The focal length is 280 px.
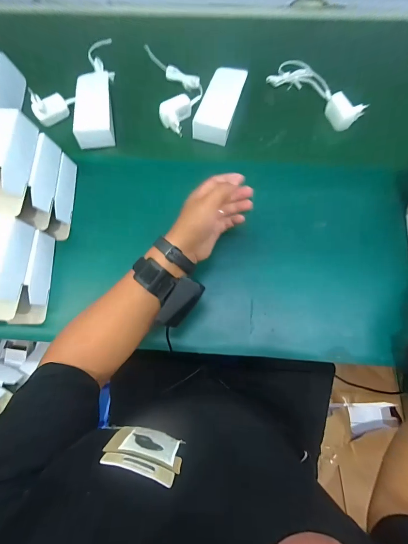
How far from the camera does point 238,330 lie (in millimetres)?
436

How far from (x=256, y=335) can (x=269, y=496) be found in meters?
0.202

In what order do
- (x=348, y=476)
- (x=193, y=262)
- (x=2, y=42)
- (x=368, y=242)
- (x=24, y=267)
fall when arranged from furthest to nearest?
(x=348, y=476) > (x=2, y=42) > (x=368, y=242) > (x=24, y=267) > (x=193, y=262)

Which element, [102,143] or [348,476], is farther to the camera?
[348,476]

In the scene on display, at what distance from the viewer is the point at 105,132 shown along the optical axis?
1.670 feet

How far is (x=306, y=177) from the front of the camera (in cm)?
50.5

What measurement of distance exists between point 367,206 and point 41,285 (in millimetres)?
566

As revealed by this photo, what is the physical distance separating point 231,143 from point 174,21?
340 mm

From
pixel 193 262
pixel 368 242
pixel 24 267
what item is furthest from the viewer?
pixel 368 242

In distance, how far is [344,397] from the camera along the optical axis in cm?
96.4

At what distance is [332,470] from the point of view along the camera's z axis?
886 mm

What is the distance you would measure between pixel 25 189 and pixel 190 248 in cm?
26.6

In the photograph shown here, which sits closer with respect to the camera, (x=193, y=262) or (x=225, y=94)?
(x=193, y=262)

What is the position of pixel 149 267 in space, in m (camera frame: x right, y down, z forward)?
(-0.068, -0.006, 0.347)

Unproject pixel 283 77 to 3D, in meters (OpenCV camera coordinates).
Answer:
(0.162, -0.397, 0.566)

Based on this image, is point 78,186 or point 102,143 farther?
point 78,186

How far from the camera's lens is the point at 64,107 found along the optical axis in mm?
552

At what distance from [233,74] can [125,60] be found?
0.851 feet

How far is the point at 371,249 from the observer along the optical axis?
474 millimetres

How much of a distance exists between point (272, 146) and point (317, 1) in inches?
16.39

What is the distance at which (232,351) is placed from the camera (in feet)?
1.413

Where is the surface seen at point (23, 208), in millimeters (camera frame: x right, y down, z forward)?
(-266, -93, 407)

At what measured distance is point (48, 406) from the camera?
26.8 cm
